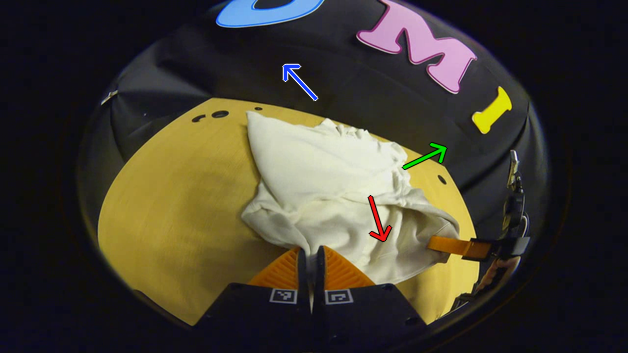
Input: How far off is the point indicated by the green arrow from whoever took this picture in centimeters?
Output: 45.2 centimeters.
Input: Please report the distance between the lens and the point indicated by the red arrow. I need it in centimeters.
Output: 18.3 centimeters.
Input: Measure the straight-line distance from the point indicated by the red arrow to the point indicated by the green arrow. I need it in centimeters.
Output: 55.2 centimeters.
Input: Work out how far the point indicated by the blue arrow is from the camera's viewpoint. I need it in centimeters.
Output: 31.5 centimeters.
